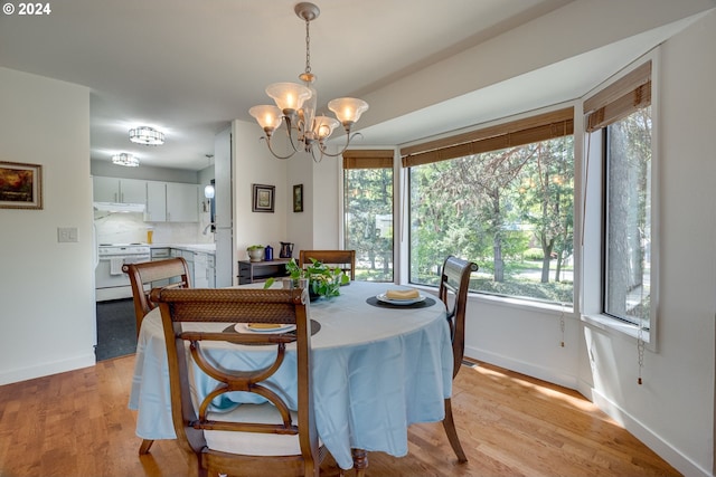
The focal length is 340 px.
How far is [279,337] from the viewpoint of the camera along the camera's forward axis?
89cm

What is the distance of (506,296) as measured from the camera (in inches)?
112

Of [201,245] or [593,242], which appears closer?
[593,242]

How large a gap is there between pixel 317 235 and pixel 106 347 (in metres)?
2.29

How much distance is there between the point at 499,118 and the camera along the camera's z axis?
108 inches

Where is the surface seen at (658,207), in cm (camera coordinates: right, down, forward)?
(154, -16, 172)

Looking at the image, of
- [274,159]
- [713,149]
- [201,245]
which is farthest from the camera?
[201,245]

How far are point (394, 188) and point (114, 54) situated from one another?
2.48 m

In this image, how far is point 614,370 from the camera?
2.01m

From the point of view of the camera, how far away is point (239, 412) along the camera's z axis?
1.05 m

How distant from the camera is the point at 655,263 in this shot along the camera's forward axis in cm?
172

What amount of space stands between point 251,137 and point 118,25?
69.9 inches

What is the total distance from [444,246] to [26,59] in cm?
355

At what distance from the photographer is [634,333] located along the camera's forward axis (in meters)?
1.87

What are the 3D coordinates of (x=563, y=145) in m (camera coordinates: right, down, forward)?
(1.52, -0.69, 2.48)

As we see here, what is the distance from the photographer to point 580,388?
2.32 meters

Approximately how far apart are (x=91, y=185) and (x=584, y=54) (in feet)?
12.2

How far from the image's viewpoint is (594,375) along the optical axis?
7.18ft

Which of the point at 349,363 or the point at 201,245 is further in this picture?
the point at 201,245

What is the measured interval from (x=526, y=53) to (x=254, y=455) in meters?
2.37

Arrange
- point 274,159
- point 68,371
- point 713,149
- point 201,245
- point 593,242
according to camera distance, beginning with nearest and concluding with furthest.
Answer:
1. point 713,149
2. point 593,242
3. point 68,371
4. point 274,159
5. point 201,245

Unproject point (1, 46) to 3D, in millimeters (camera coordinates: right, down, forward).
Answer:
(-2324, -1255, 2186)

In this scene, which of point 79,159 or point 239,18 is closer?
point 239,18
